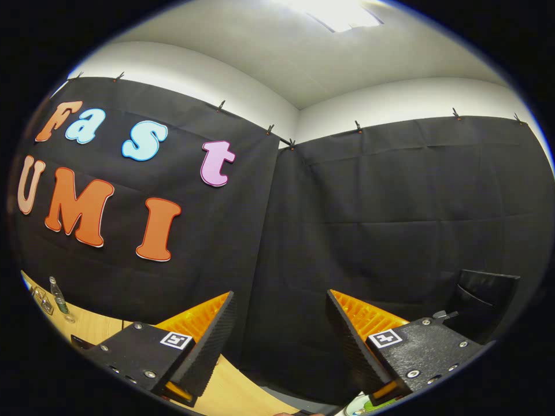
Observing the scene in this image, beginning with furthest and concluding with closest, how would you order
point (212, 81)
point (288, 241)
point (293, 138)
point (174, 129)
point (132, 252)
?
point (293, 138), point (212, 81), point (288, 241), point (174, 129), point (132, 252)

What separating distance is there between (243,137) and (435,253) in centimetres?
113.4

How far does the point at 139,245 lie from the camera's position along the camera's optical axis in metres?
0.631

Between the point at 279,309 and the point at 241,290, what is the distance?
24.4 cm

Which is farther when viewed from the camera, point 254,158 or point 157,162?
point 254,158

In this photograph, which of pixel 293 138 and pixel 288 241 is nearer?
pixel 288 241

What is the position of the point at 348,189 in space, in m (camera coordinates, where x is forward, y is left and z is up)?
(0.825, -0.333, 0.102)

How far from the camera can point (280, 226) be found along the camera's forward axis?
1.035 metres

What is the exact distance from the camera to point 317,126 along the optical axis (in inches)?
65.01

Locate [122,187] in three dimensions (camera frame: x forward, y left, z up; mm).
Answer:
(572, 645, 103)

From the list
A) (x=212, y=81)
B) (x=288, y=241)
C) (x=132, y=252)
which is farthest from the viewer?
(x=212, y=81)

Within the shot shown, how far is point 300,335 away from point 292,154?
1197 mm

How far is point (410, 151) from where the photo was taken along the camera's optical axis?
0.624m

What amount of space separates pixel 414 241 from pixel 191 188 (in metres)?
0.992

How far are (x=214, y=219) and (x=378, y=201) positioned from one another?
76.4 cm

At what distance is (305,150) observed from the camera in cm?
110.1

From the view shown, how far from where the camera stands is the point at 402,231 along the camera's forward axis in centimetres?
60.2

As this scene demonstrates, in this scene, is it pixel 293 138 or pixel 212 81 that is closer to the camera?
pixel 212 81

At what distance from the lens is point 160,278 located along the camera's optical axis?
67.9 centimetres

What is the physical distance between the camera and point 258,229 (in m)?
1.045

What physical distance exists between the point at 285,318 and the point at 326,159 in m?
0.999

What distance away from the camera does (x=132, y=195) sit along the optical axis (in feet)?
1.999

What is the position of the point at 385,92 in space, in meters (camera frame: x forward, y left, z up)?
(1.107, -0.925, 1.145)
